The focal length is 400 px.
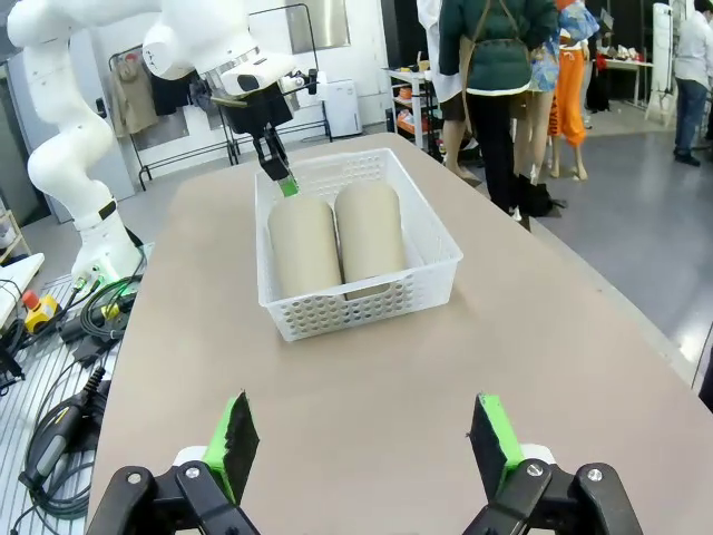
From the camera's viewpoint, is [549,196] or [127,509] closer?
[127,509]

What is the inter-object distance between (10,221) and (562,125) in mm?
4325

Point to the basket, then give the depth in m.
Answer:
(357,307), 0.419 m

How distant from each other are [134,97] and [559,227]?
3665 mm

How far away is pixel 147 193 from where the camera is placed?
137.11 inches

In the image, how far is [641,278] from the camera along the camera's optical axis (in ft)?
5.36

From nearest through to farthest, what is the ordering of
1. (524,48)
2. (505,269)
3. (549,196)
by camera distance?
(505,269) → (524,48) → (549,196)

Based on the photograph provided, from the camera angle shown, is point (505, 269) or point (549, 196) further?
point (549, 196)

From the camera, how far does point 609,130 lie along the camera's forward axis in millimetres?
3384

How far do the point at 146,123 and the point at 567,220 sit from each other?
11.812 ft

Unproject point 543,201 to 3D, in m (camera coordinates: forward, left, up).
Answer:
(2.152, -1.075, 0.469)

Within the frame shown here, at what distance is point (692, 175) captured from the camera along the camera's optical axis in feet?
8.13

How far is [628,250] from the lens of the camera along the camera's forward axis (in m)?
1.82

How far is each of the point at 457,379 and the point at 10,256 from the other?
12.490ft

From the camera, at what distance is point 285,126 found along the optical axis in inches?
147.24

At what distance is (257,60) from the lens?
43.6 centimetres

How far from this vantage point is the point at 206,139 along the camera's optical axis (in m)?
3.69

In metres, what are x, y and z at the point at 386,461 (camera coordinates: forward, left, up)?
(0.310, -0.023, -0.148)
